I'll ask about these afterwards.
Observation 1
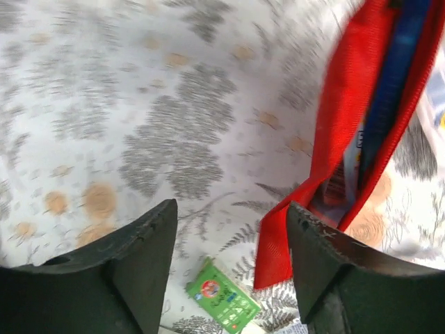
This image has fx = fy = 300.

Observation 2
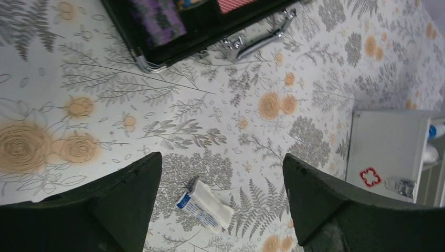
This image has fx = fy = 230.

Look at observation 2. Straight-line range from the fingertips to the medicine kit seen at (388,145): 391 mm.
